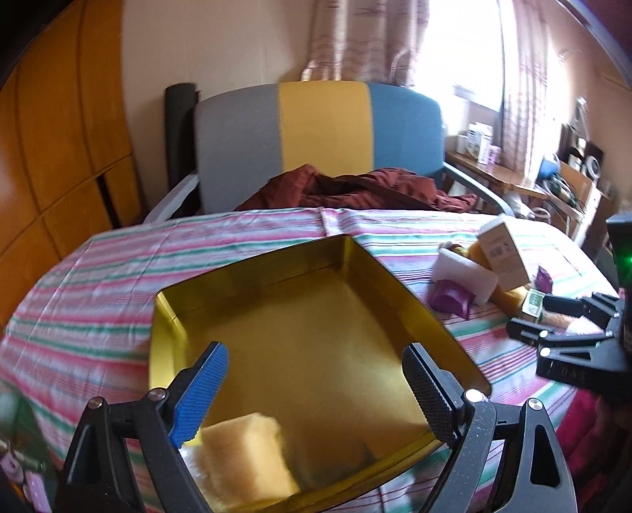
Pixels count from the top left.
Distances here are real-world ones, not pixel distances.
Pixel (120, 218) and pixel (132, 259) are 79.4 cm apart.
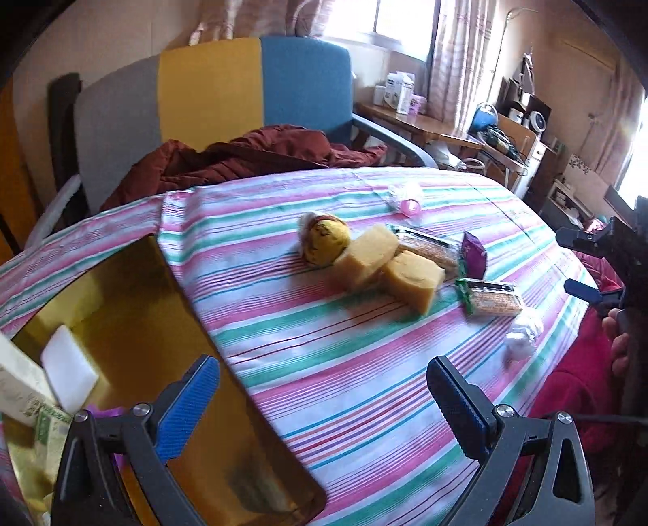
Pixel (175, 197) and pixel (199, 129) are 53.8 cm apart.
